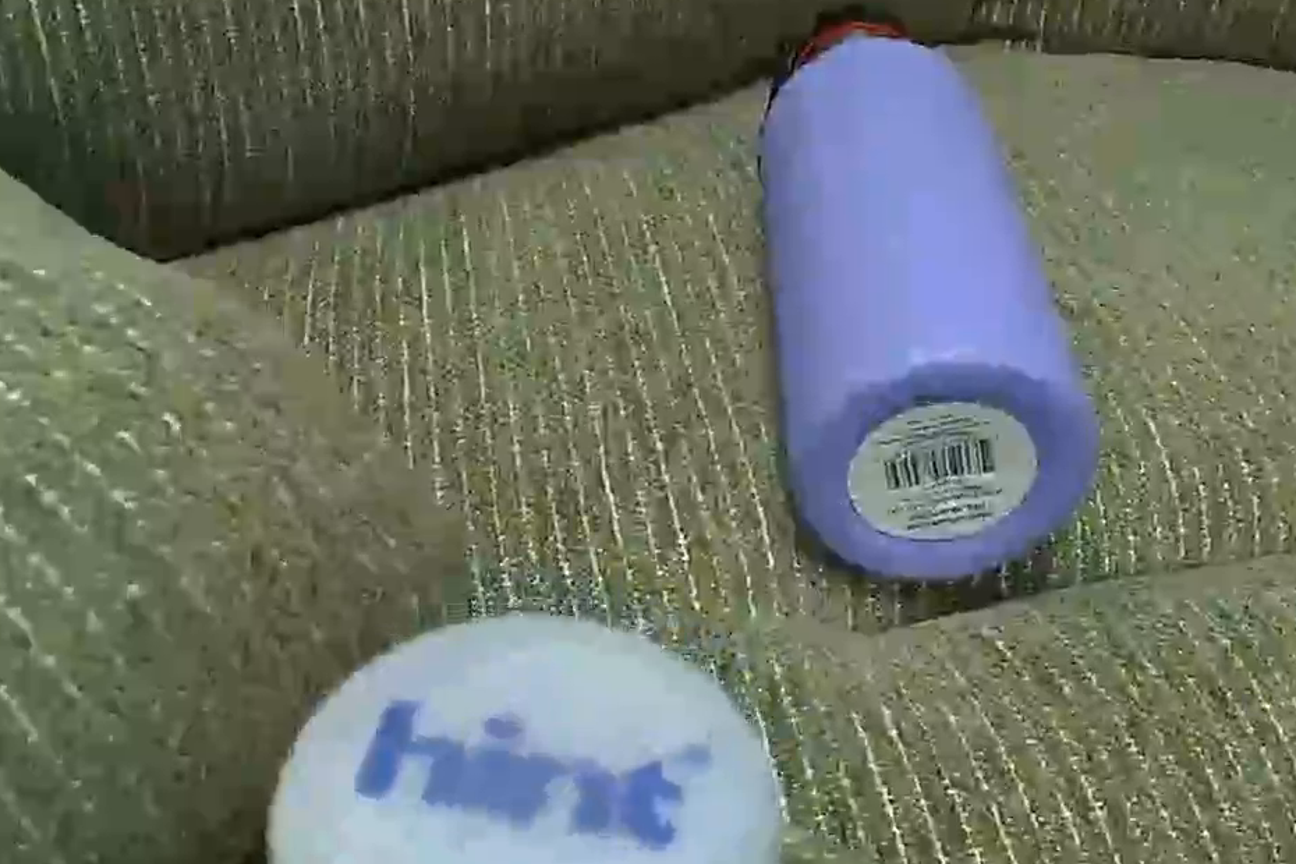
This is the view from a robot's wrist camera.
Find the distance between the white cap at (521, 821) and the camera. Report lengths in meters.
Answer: about 0.087 meters
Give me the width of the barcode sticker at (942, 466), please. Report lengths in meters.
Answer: about 0.045 meters
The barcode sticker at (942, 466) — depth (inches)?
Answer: about 12.6 inches
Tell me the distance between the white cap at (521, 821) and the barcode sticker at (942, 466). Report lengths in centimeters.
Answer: about 25.9 centimeters
